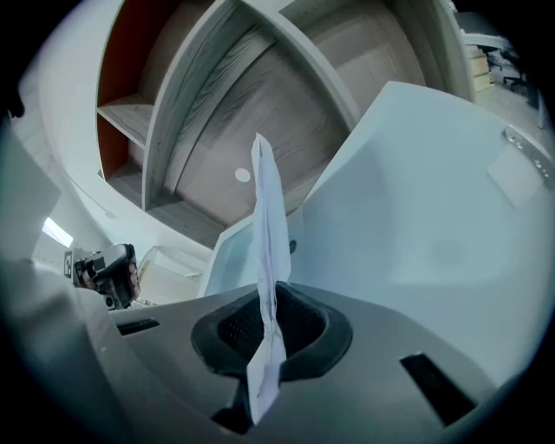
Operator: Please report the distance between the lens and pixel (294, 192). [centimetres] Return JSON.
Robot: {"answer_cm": 34.2}
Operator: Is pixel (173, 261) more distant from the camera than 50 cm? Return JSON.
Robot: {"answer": true}
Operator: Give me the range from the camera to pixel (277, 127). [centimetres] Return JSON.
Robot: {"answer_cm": 26.8}
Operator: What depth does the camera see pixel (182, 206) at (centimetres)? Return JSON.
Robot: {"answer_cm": 48.6}
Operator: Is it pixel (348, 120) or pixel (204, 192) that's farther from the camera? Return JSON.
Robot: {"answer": "pixel (204, 192)"}
